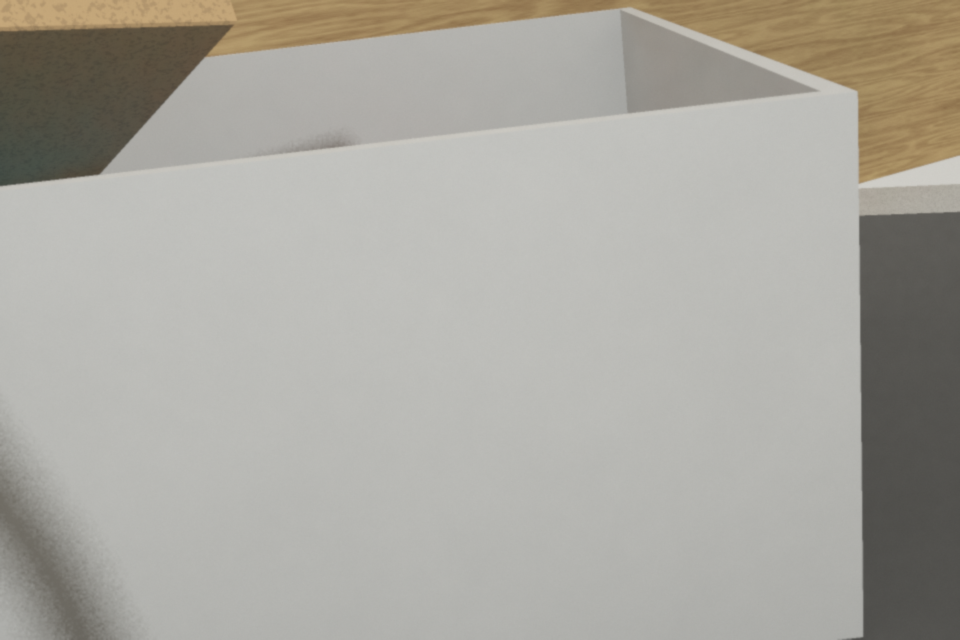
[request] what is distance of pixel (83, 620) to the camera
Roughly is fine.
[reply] Approx. 25 cm.
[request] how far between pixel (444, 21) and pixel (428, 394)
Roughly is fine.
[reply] Approx. 340 cm.
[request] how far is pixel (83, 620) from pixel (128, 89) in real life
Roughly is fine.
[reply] Approx. 18 cm.
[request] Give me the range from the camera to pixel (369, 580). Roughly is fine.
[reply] Approx. 25 cm.
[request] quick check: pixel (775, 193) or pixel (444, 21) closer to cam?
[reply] Pixel (775, 193).
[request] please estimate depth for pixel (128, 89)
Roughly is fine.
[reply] Approx. 36 cm.
